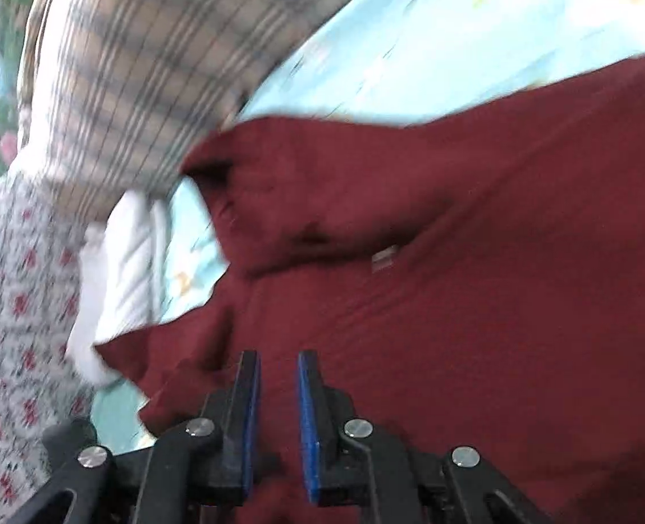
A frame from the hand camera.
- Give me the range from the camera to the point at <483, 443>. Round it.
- I'd estimate 13 centimeters.
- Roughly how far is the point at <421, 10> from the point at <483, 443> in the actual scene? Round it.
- It's about 32 centimeters.
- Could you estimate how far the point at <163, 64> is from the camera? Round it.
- Estimated at 36 centimeters.
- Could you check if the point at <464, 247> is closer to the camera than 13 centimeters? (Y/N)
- N.
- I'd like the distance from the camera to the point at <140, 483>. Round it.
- Somewhere near 6 centimeters.
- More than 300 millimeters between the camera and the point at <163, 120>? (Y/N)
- Y.
